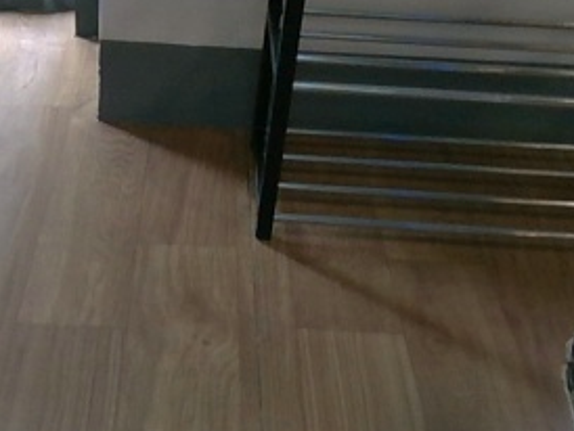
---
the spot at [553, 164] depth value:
43 inches
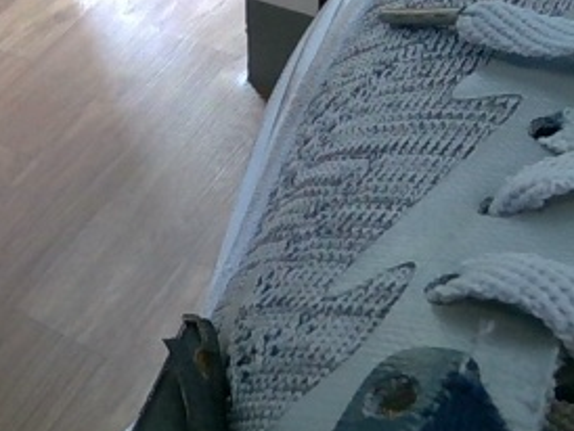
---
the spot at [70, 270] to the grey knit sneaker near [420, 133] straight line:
27 inches
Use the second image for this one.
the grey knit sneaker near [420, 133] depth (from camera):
4 inches
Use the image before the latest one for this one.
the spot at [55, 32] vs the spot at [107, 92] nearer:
The spot at [107, 92]
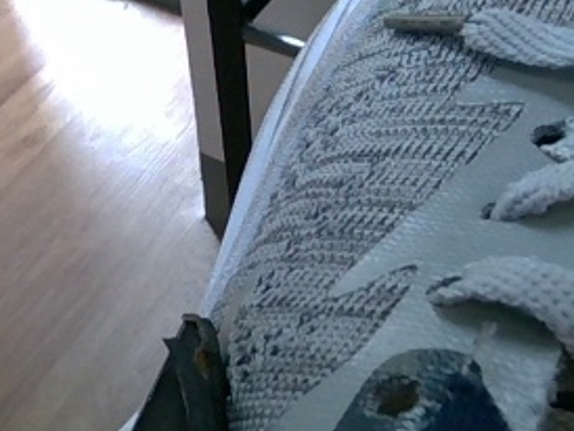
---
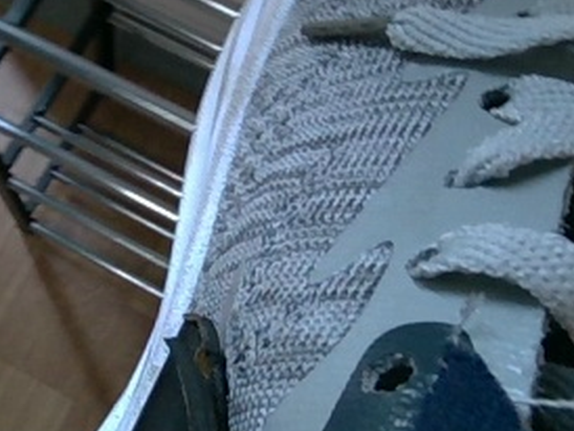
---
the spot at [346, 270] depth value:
4 inches
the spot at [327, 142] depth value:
4 inches
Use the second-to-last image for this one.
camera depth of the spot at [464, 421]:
3 inches
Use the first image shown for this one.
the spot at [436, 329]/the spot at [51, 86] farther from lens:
The spot at [51, 86]
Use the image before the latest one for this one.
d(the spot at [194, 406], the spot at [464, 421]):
1 inch
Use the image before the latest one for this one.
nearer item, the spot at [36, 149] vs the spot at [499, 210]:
The spot at [499, 210]
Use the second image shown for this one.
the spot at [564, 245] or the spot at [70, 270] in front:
The spot at [564, 245]
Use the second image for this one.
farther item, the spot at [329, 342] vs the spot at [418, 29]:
The spot at [418, 29]
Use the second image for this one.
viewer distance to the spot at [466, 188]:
4 inches
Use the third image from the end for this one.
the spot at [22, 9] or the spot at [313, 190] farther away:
The spot at [22, 9]
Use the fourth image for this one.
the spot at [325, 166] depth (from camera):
4 inches
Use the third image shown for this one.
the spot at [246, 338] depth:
4 inches
